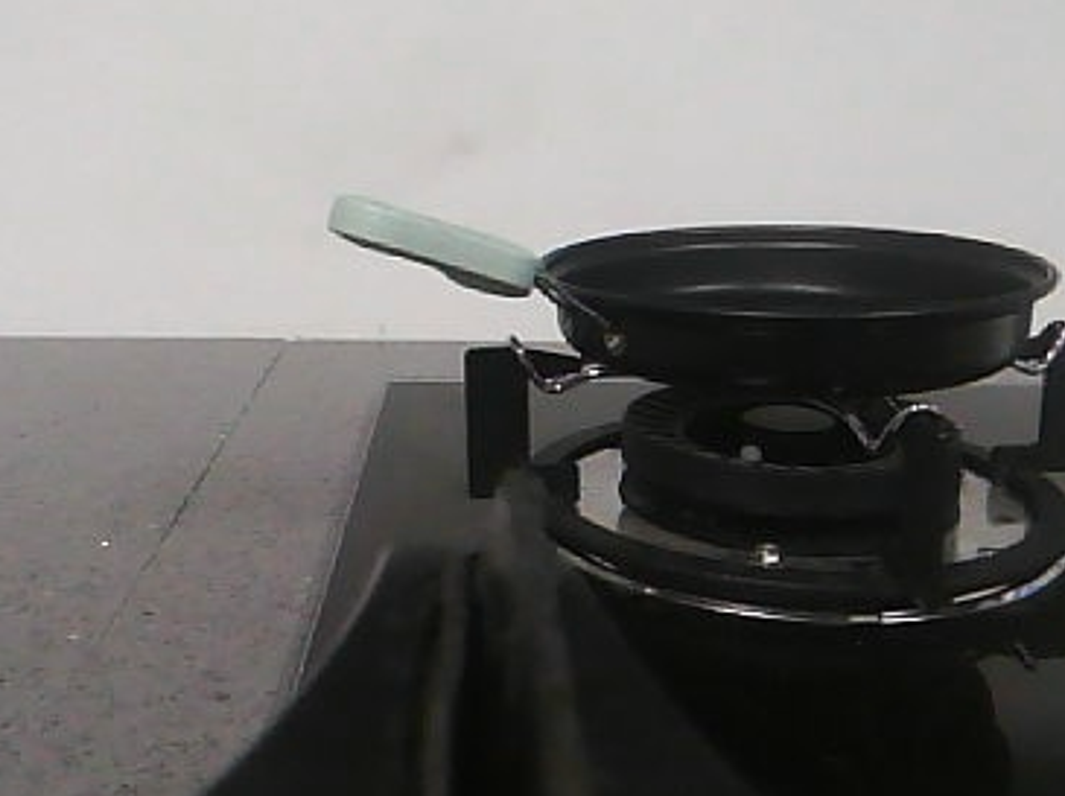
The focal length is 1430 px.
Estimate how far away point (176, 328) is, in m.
0.76
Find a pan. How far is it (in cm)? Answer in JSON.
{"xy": [900, 342], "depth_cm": 39.0}
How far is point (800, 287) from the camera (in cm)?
52.6
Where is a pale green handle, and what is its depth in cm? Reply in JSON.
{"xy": [491, 263], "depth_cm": 40.6}
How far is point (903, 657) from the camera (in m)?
0.39
